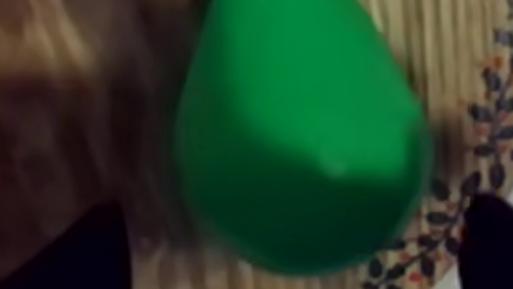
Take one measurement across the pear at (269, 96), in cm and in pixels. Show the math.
Real span ≈ 5.8 cm
Opposite edges: (175, 157), (375, 29)
Span in the image = √((375 - 175)² + (157 - 29)²) = 237 px
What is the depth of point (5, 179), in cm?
19.0
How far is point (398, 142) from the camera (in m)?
0.136
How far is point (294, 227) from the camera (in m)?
0.138
